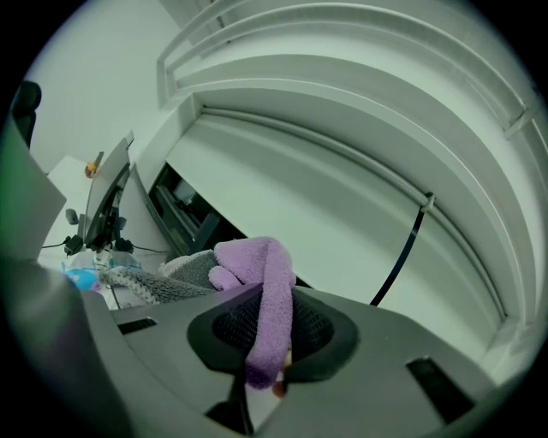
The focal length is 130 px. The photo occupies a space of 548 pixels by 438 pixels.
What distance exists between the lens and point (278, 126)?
0.652 m

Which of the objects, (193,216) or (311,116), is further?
(193,216)

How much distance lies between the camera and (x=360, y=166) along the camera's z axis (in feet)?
1.733

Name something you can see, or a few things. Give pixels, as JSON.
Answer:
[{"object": "cloth", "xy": [266, 287]}]

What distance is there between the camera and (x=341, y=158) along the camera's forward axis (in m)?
0.557

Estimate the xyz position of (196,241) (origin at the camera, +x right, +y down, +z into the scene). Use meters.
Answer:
(-0.476, 0.123, 0.697)

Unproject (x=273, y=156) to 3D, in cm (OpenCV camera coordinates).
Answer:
(-1.6, -34.4, 64.4)

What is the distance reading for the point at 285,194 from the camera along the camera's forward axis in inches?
23.15

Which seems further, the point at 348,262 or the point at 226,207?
the point at 226,207

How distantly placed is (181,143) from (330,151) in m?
1.232

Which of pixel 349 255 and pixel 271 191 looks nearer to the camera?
pixel 349 255

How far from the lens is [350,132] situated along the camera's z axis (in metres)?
0.462

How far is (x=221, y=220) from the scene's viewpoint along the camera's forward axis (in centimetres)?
67.9

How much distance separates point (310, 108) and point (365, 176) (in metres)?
0.405

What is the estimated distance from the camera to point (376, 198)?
19.23 inches

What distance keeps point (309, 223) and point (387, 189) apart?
0.405 metres

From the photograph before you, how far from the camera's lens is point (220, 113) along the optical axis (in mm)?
828

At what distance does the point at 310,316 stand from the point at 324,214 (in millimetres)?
500
